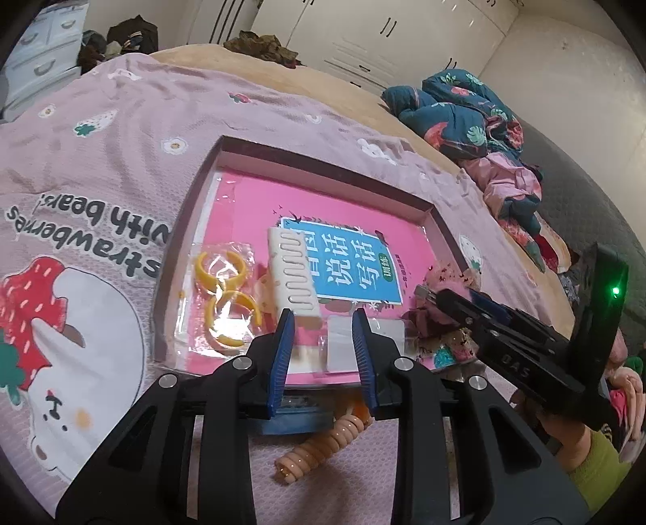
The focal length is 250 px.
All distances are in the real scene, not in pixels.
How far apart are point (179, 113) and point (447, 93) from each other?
125.5 centimetres

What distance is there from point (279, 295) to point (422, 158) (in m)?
0.585

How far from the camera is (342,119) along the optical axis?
49.7cm

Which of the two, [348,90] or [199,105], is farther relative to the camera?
[348,90]

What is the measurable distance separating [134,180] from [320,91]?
79.6 centimetres

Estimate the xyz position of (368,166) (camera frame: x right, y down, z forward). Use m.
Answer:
(0.077, -0.151, 0.389)

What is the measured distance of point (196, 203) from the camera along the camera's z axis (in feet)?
0.589

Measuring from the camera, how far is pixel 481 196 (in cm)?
82.5

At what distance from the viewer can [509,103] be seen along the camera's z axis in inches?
61.44

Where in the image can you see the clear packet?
[342,345]

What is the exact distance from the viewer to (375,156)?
0.437 m

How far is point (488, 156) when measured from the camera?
0.830 metres

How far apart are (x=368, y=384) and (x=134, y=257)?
0.174 meters

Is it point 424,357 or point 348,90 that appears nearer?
point 424,357

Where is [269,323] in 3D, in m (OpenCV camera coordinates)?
(-0.036, 0.045, 0.163)

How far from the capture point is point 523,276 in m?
0.430

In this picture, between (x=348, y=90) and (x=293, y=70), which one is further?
(x=348, y=90)

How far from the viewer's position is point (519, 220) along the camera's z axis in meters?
0.695
